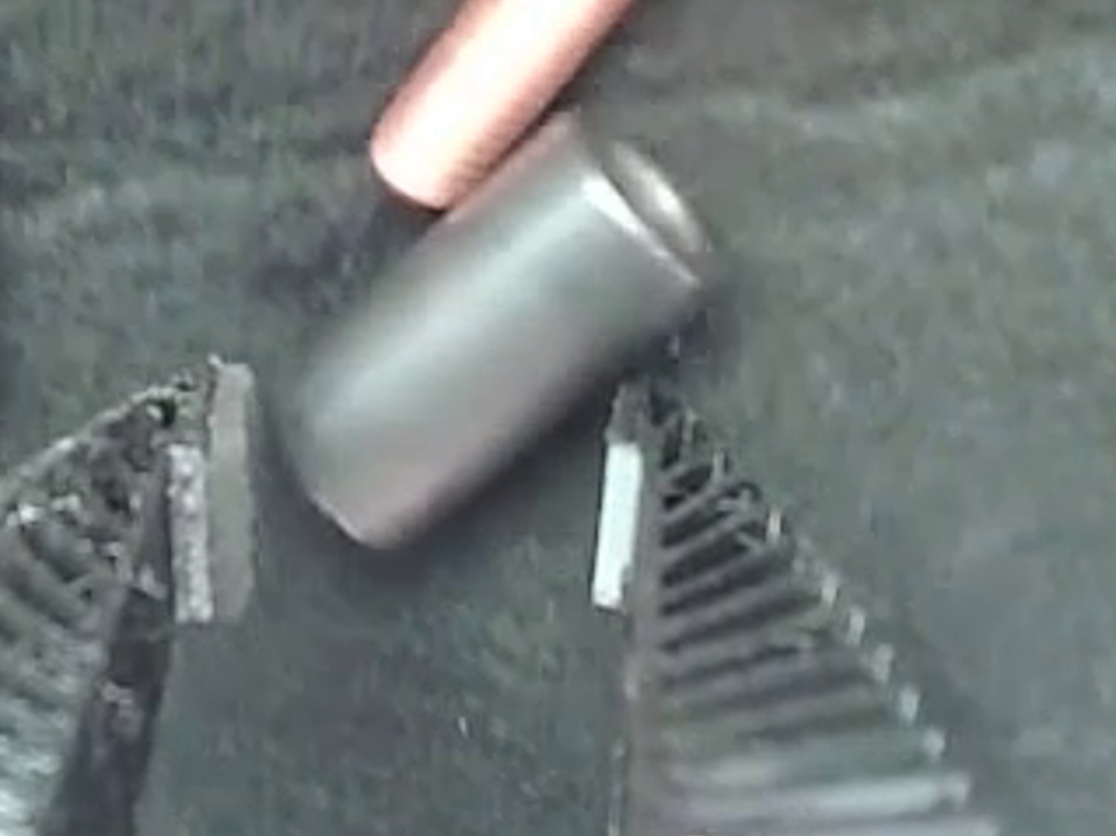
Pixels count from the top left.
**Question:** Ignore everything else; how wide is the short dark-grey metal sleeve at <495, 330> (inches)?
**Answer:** ~0.7 in

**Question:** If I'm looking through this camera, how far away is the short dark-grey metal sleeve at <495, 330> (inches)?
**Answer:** ~4.9 in

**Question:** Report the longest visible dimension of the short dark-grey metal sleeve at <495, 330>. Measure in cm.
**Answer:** ~3.9 cm

